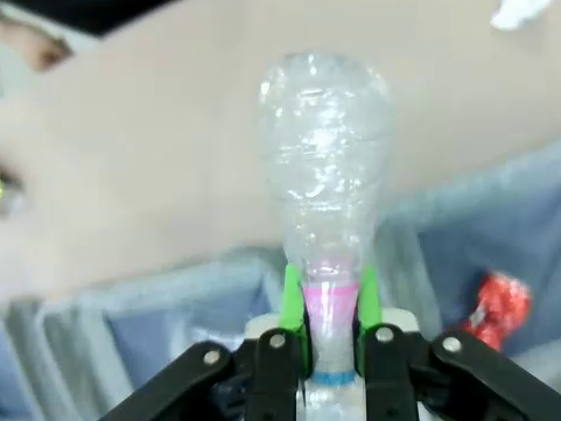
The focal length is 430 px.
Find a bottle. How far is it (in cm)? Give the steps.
Location: (325, 106)
Edge pixels: (326, 54), (326, 384)
Size in the image = 384 - 54 = 330 px
True size ≈ 9.8 cm
Distance = focal length * true size / size in the image = 430 * 9.8 / 330 = 12.8 cm
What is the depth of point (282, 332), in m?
0.109
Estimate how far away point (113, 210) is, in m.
0.445
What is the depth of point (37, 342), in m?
0.426
